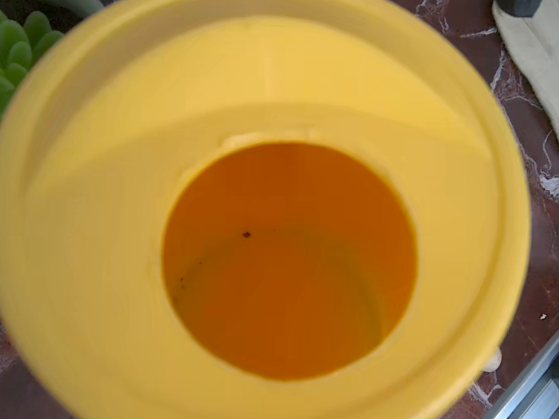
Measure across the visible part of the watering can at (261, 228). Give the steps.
True size ≈ 7.1 cm
Edges: (66, 37), (445, 410)
Size in the image = sqrt((445 - 66)^2 + (410 - 37)^2) = 532 px
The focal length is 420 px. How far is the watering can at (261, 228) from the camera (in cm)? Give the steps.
Depth = focal length * true size / size in the image = 420 * 7.1 / 532 = 5.6 cm
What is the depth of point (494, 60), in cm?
36.7
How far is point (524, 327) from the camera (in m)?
0.357
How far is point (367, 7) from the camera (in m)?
0.067
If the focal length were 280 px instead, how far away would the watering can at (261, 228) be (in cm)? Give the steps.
Depth = focal length * true size / size in the image = 280 * 7.1 / 532 = 3.7 cm
